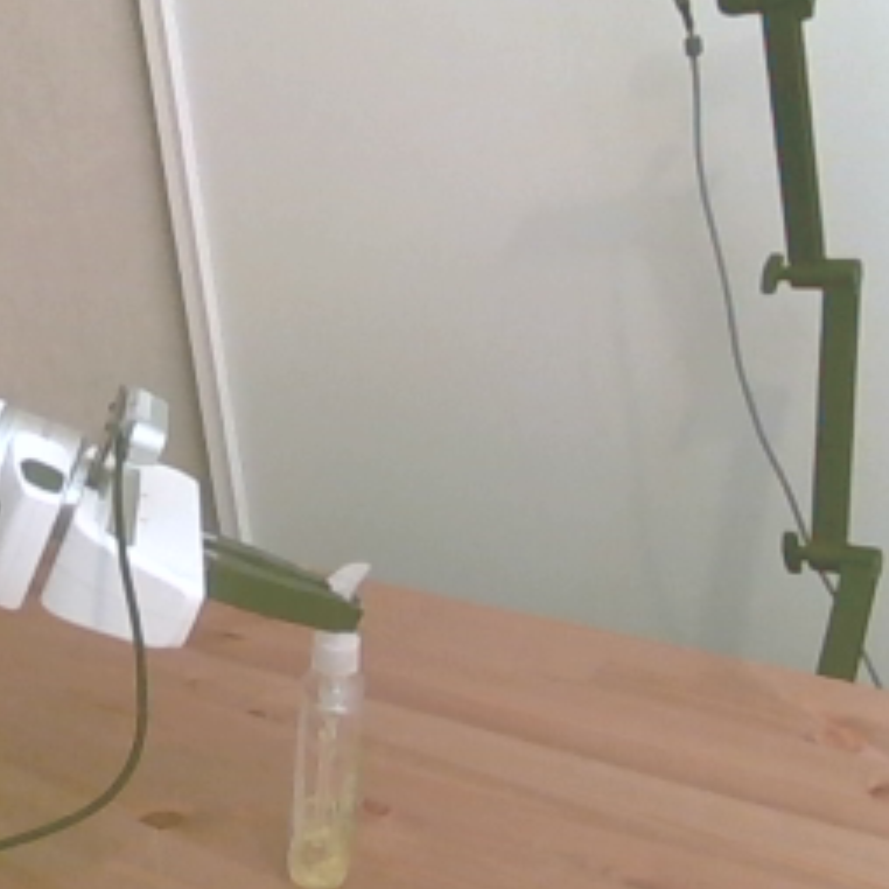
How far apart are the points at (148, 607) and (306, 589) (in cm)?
12.4
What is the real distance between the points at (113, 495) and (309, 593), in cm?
12.2
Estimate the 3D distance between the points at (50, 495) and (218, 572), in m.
0.119
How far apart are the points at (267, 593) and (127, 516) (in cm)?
8.9
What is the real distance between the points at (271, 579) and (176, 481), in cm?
10.5
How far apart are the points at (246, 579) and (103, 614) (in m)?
0.108
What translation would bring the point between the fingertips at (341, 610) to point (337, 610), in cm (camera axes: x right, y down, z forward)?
-0.2, -0.2, -1.0
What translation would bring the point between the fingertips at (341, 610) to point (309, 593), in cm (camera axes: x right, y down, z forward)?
-1.8, -1.3, -1.7
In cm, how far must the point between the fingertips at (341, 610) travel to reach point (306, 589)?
3.1
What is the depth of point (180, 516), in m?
0.767
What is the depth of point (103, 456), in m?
0.818
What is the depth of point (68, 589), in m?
0.669
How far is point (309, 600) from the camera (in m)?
0.765
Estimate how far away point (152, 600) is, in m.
0.666
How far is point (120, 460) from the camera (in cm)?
82.7
